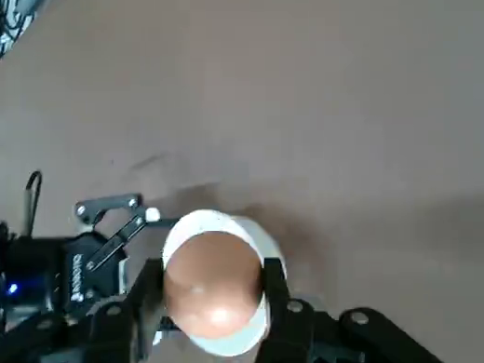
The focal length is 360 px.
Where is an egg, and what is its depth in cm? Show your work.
Position in the image: (212, 275)
Opposite edges: (212, 232), (212, 338)
Span in the image = 338 - 232 = 106 px
Real span ≈ 4.2 cm
Depth = focal length × real span / span in the image = 360 × 4.2 / 106 = 14.3 cm
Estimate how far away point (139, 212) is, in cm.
33.0
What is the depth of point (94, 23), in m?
0.502
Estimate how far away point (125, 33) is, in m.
0.458
